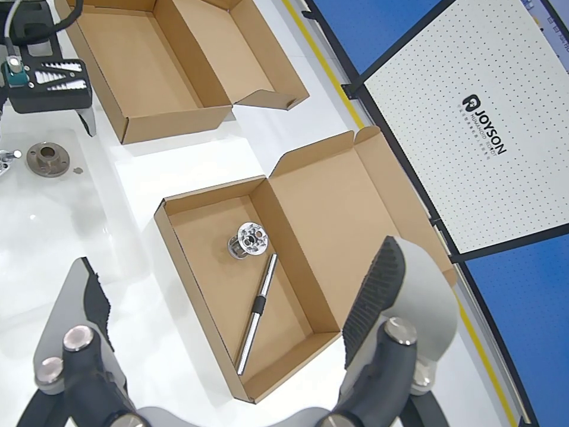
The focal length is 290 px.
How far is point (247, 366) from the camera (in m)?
0.451
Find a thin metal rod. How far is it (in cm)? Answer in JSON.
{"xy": [257, 312], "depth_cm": 47.4}
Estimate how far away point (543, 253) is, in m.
1.478
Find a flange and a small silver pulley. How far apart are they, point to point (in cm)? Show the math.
Flange: pixel (48, 157), depth: about 40.4 cm
Small silver pulley: pixel (248, 241), depth: about 47.0 cm
Difference across the image: about 31.2 cm
Depth difference = 47.0 - 40.4 = 6.6 cm
Total distance = sqrt(difference across the image^2 + depth difference^2) = sqrt(31.2^2 + 6.6^2) = 31.9 cm
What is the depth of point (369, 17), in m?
1.633
